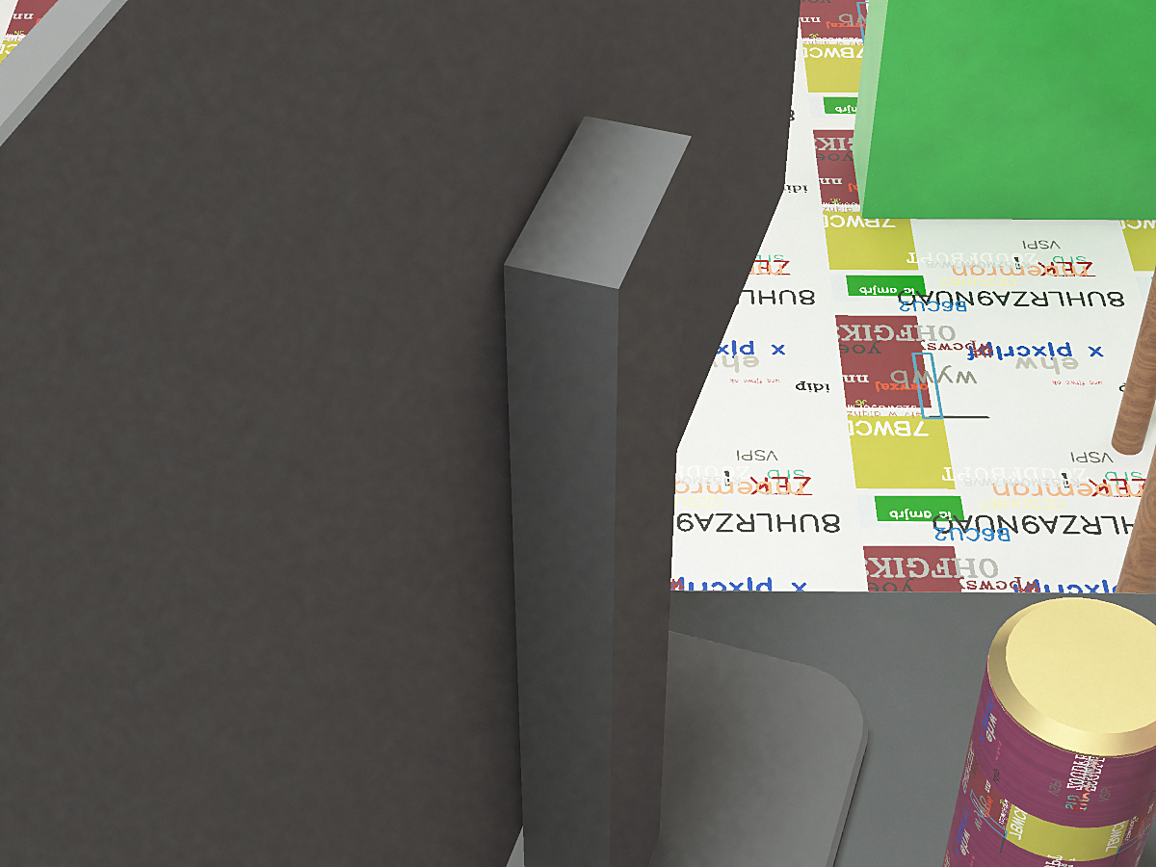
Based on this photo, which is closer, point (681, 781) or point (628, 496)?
point (628, 496)

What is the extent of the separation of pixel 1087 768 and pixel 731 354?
1402 mm

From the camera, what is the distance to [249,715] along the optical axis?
13.58 inches

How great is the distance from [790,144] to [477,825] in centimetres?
169.7

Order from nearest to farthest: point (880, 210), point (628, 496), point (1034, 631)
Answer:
point (628, 496), point (1034, 631), point (880, 210)

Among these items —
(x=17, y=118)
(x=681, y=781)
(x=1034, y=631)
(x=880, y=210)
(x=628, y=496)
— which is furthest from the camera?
(x=880, y=210)

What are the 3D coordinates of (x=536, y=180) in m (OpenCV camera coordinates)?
(-0.009, -0.054, 0.443)

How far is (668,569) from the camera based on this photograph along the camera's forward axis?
1.824ft

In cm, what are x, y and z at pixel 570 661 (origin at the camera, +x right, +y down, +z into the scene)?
(-0.2, 5.7, 51.2)

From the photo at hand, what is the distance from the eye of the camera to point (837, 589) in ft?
5.62

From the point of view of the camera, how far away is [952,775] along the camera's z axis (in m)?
0.68

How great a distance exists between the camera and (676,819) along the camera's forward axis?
653mm

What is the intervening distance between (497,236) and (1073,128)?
1.65 m

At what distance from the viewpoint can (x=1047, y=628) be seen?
1.796 feet

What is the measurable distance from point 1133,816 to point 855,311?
143.7cm

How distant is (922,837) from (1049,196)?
1.47 metres

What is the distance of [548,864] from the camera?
1.897 feet

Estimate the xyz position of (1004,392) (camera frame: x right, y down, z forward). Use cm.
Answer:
(38.9, -3.7, 188.3)

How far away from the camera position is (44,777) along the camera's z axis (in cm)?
27.4

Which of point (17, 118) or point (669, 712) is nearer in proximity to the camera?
point (17, 118)

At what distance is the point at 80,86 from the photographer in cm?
24.3

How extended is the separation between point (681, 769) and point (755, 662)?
0.05 metres
